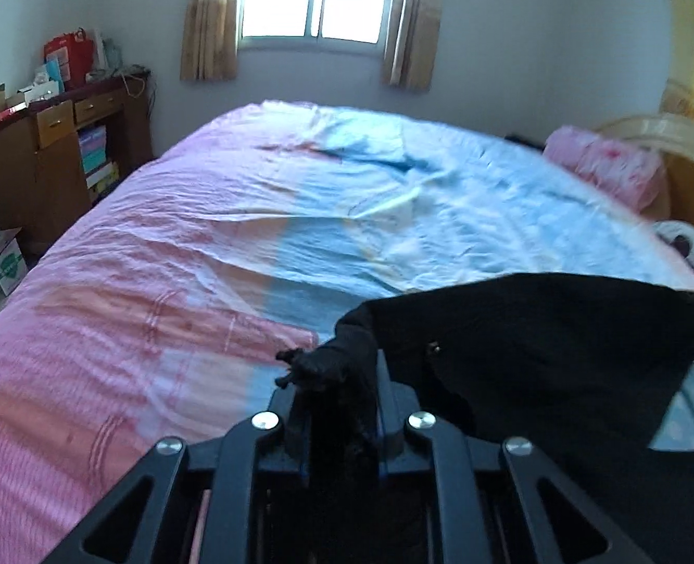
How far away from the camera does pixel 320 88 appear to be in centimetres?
178.5

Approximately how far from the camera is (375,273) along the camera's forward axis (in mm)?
321

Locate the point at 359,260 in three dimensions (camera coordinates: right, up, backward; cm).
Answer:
(1.3, 2.3, -33.3)

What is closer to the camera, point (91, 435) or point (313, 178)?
point (91, 435)

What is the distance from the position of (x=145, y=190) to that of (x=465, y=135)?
3.867 feet

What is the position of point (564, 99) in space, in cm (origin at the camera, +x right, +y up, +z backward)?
(154.6, 128.3, -158.4)

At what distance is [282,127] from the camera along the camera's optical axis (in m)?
0.755

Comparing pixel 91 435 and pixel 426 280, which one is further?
pixel 426 280

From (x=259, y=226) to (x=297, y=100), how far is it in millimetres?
1883

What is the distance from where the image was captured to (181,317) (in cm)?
22.3

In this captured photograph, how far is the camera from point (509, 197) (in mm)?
591

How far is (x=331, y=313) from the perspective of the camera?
0.890 ft

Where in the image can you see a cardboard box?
[5, 262]

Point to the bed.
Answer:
(172, 246)

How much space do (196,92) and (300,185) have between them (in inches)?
75.65

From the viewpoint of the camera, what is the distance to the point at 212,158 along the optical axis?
462mm

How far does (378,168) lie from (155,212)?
416 mm

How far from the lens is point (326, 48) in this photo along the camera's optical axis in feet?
5.340

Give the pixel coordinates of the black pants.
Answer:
(536, 340)

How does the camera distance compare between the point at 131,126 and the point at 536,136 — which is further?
the point at 536,136

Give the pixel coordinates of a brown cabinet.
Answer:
(62,158)
